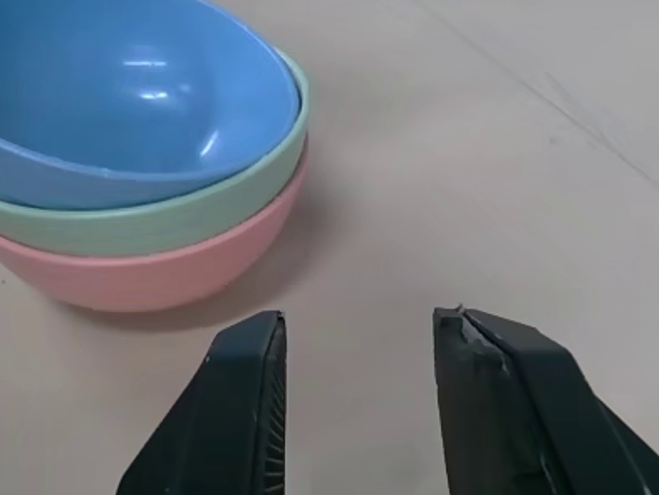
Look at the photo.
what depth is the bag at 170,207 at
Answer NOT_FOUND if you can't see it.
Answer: NOT_FOUND
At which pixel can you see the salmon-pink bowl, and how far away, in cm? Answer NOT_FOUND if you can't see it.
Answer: 151,270, 21.0 cm
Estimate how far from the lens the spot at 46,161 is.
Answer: around 18.5 cm
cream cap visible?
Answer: no
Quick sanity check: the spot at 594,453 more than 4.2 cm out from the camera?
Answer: yes
